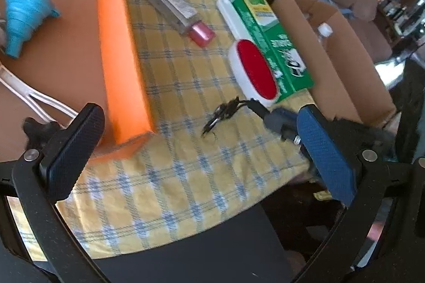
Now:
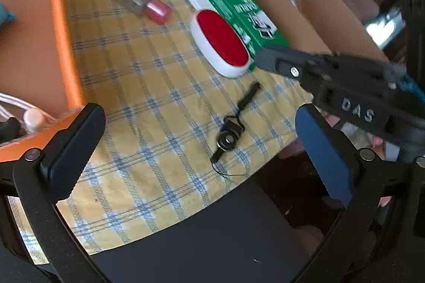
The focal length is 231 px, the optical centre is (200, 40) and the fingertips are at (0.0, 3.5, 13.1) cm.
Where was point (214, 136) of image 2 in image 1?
[239, 160]
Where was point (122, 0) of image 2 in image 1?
[167, 16]
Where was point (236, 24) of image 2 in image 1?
[270, 58]
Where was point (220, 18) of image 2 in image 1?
[257, 50]
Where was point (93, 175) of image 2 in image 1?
[126, 184]
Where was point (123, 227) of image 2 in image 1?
[147, 234]
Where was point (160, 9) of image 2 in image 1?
[204, 33]
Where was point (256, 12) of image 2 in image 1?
[289, 49]
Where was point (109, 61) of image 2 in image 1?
[152, 76]
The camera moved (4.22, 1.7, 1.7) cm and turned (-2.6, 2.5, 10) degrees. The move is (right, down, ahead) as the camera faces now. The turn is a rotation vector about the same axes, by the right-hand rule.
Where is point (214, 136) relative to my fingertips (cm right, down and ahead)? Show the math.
Match in image 1: (239, 160)
Lens distortion: too large to triangulate
Depth by eye ≈ 23.5 cm
Right of the camera ≈ 1.6 cm
Down from the camera ≈ 10.5 cm
From the fingertips = (right, down, depth) − fingertips = (1.6, 10.5, 23.5) − (0.0, 3.5, 13.1) = (1.6, 7.0, 10.4) cm
Is that point where the fingertips would close? no
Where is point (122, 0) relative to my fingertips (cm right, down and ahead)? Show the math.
Match in image 1: (167, 16)
Lens distortion: too large to triangulate
Depth by eye ≈ 30.2 cm
Right of the camera ≈ -10.7 cm
Down from the camera ≈ -5.5 cm
From the fingertips = (right, down, depth) − fingertips = (-10.7, -5.5, 30.2) − (0.0, 3.5, 13.1) = (-10.7, -9.0, 17.1) cm
Is that point where the fingertips would close? no
